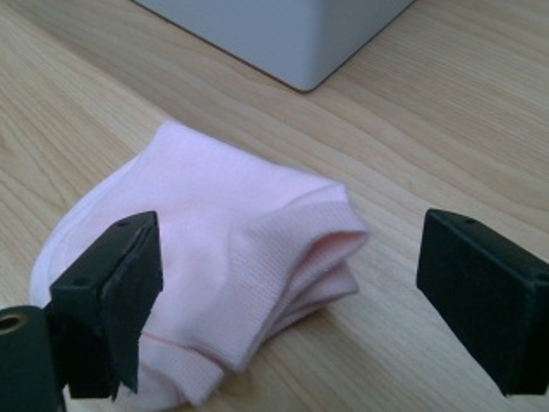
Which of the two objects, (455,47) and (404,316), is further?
(455,47)

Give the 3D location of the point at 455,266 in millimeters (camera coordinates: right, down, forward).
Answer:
(40, 13, 84)

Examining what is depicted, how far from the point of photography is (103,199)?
13.7 centimetres

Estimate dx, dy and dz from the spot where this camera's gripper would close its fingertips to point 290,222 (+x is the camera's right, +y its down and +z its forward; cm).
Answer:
(0.1, -0.1, 0.1)

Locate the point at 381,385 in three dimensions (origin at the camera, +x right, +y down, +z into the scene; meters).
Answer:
(0.034, 0.058, 0.121)

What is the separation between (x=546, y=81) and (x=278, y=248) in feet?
0.574

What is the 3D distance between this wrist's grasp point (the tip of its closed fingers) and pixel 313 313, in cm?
3.8

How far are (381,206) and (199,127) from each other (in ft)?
0.293

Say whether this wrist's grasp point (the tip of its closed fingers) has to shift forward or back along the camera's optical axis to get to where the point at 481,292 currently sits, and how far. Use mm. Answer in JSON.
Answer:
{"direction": "back", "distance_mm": 36}

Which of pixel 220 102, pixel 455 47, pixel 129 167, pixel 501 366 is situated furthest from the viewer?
pixel 455 47

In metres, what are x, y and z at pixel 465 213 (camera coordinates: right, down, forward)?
(0.077, 0.003, 0.154)

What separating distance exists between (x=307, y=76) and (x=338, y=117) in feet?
0.079

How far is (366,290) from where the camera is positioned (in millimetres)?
137

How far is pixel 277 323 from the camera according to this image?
0.403ft

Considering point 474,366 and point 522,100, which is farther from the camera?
point 522,100

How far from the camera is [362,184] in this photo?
16.0cm

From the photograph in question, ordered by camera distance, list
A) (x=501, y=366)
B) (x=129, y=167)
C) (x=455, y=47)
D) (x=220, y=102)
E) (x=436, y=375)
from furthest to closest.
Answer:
(x=455, y=47), (x=220, y=102), (x=129, y=167), (x=436, y=375), (x=501, y=366)

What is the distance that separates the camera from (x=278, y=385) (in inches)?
4.75

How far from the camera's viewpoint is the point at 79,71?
0.193 metres

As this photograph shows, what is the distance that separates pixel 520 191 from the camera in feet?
0.523

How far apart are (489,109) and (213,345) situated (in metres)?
0.167

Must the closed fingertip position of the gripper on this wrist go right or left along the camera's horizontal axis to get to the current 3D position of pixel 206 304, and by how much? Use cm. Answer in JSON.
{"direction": "left", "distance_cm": 2.6}

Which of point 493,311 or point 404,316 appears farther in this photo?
point 404,316

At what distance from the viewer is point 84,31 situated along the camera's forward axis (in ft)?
0.691

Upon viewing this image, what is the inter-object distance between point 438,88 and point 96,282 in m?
0.185

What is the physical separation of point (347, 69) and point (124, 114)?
0.116 metres

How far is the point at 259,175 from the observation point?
5.47 inches
